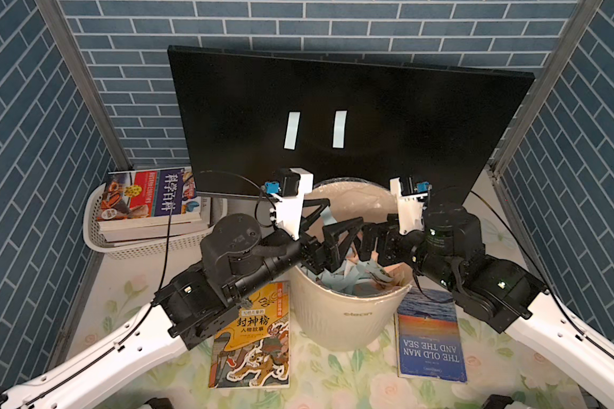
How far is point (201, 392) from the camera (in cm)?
81.7
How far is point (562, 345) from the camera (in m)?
0.449
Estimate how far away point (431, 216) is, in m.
0.527
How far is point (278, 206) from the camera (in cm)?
51.3
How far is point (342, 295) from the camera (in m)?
0.633
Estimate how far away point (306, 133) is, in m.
0.741
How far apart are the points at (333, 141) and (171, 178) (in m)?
0.512
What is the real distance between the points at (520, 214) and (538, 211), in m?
0.098
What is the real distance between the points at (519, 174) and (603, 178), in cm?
33.1
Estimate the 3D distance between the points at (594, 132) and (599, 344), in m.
0.623
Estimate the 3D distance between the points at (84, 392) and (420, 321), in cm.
70.6
